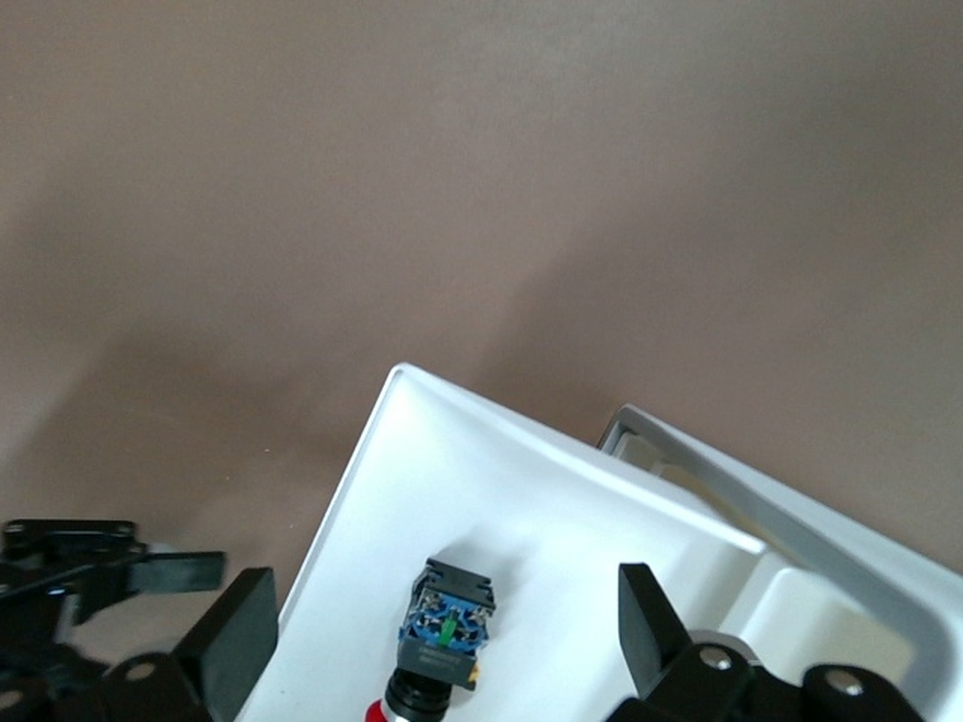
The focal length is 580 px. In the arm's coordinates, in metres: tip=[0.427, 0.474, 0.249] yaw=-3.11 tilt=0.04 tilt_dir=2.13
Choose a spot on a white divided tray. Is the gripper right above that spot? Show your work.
White divided tray: at (456, 480)
Going straight down, the gripper lands at: (453, 462)
Offset right in the picture ≈ 0.002 m
Offset up in the picture ≈ -0.009 m
Picture right, in the arm's axes = (cos(yaw), sin(yaw)) = (cos(-3.11), sin(-3.11)) = (-1.000, -0.032)
Picture up, in the arm's axes = (-sin(yaw), cos(yaw)) = (0.032, -1.000)
Move = offset right · picture right + offset up · picture up = 0.002 · (-1.000, -0.032) + (-0.009) · (0.032, -1.000) = (-0.002, 0.009) m
Goal = tip + move = (0.427, 0.474) + (-0.002, 0.009) = (0.425, 0.483) m
Distance to move = √((-0.002)² + 0.009²) = 0.009 m
Lined up (within 0.02 m)? 0.009 < 0.02, so yes
